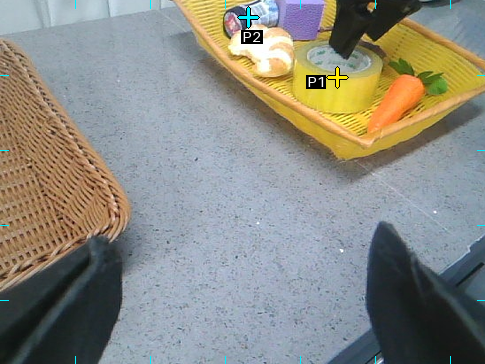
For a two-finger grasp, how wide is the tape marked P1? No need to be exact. I'd estimate 10 cm.
